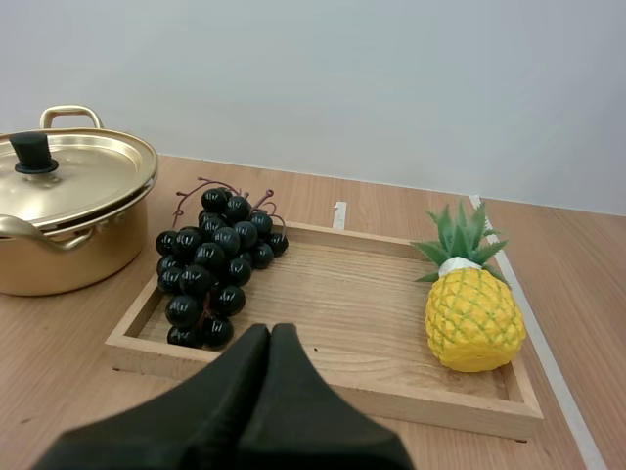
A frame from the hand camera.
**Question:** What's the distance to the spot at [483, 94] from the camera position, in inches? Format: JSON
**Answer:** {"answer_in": 16.0}

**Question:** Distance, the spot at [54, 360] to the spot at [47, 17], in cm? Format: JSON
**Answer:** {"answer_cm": 38.5}

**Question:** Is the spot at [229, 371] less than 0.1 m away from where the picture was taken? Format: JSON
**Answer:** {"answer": true}

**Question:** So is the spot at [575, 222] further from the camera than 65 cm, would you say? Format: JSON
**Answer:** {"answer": false}

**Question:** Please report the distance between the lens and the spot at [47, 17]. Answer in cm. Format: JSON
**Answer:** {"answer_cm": 41.2}

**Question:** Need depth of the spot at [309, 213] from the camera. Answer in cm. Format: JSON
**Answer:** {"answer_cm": 41.0}

